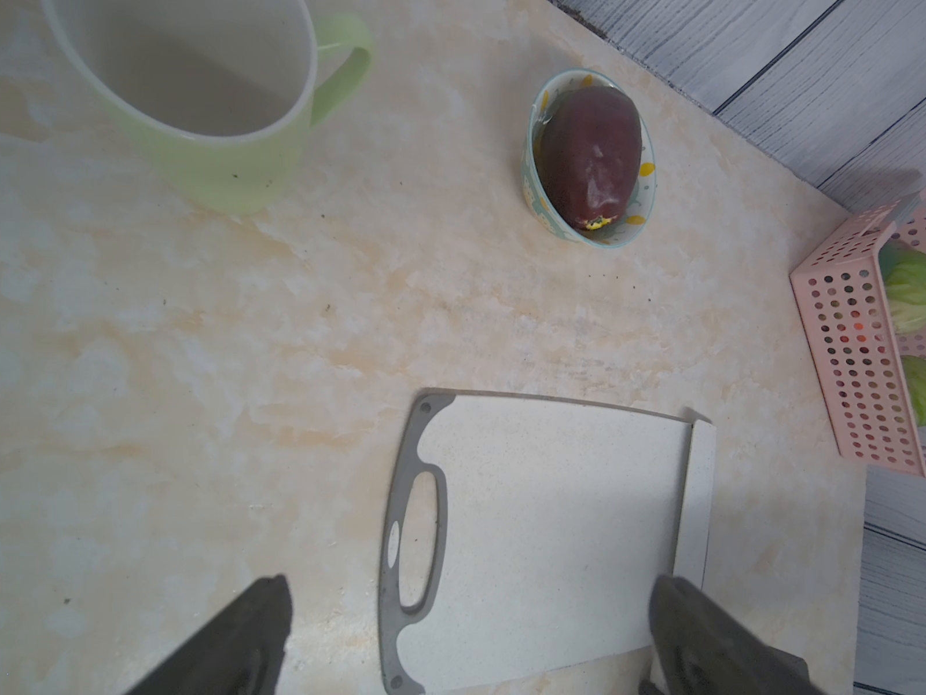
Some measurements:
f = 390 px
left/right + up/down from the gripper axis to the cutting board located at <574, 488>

104 millimetres right, 156 millimetres down

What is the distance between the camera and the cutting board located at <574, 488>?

337 millimetres

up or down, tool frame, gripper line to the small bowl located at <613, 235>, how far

34 millimetres up

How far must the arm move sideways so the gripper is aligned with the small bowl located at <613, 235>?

122 millimetres right

